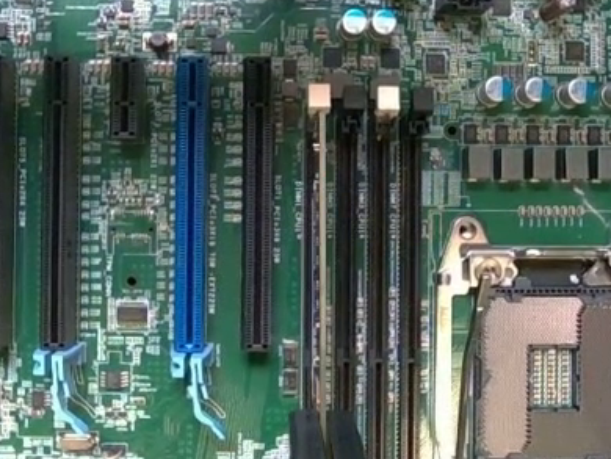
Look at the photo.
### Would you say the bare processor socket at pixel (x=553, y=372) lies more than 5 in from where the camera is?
yes

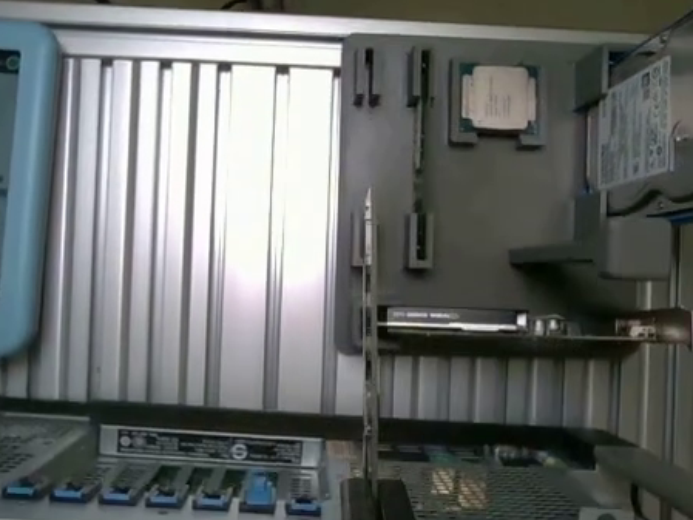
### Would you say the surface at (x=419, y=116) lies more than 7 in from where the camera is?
yes

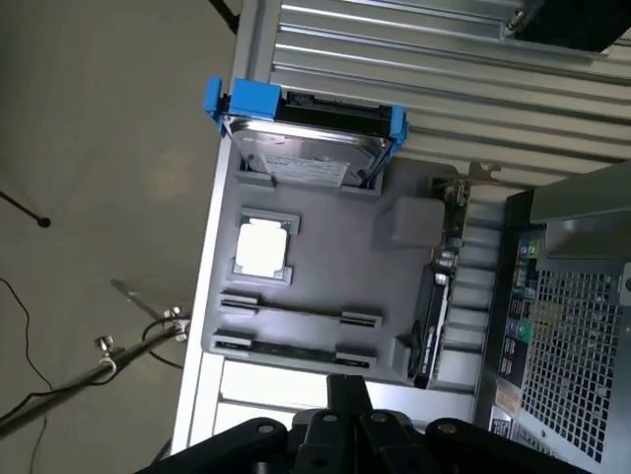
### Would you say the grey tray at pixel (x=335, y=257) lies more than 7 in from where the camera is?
yes

